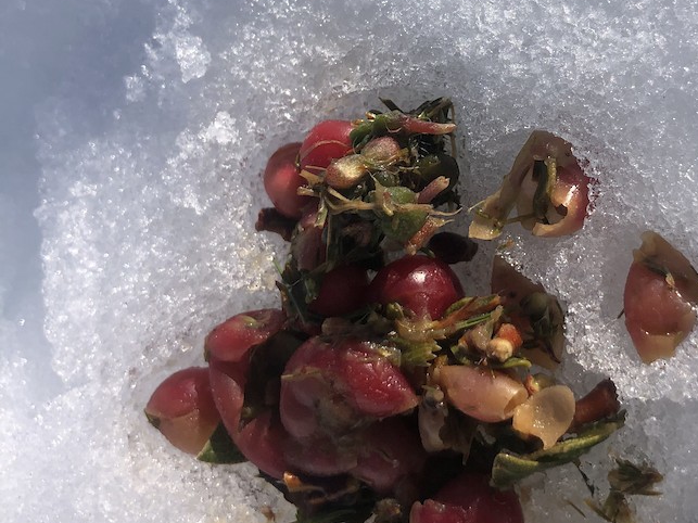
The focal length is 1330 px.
Prompt: Quick question, how long is the olive green leaf fragment near (548, 457), in m?
Response: 0.012m

Prompt: Quick one: depth of the pile of red berry near (396, 361), in m?
Response: 0.113m

